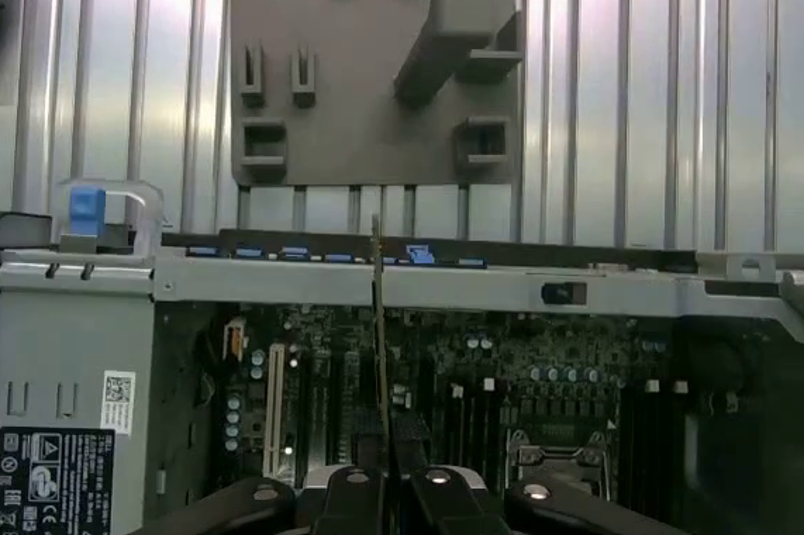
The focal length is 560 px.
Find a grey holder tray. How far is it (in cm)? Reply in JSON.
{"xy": [376, 27], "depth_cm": 40.2}
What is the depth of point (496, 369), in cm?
38.6
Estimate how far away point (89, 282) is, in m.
0.23
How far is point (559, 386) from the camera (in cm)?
38.8
